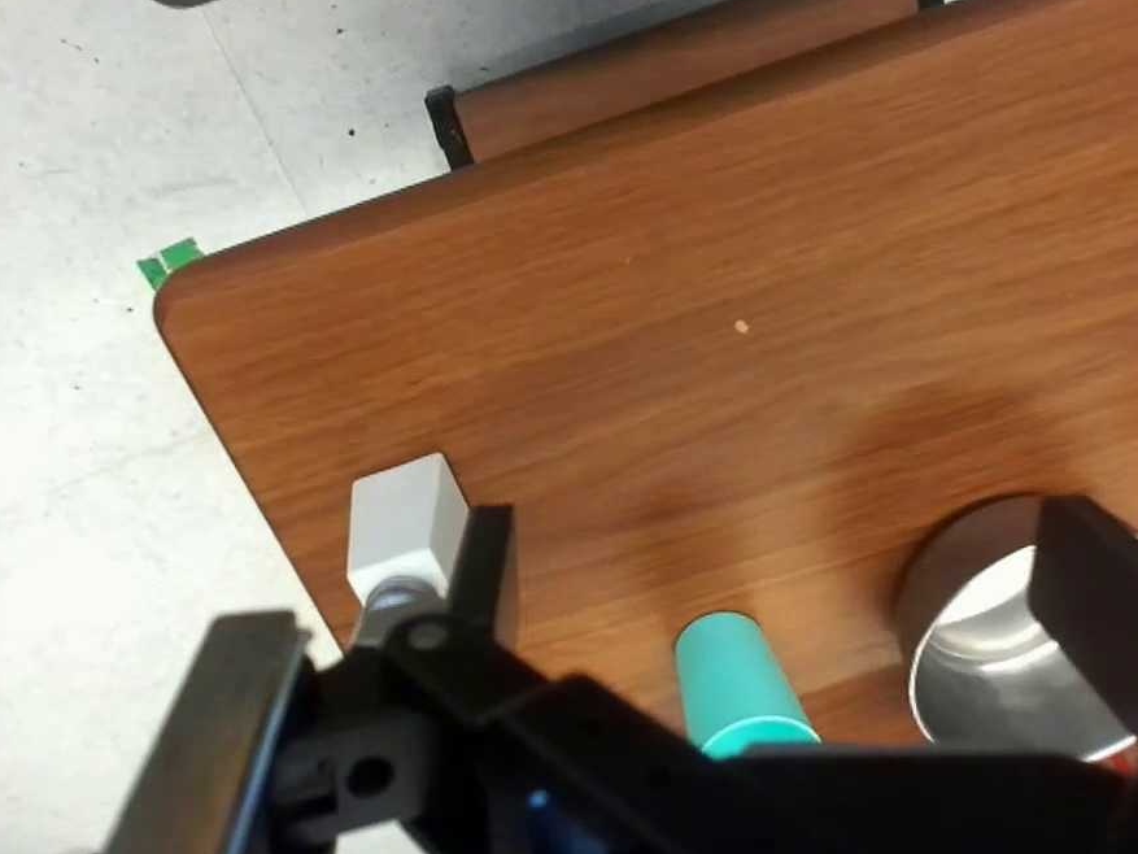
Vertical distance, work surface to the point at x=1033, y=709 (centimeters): 2
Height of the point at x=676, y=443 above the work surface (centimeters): 0
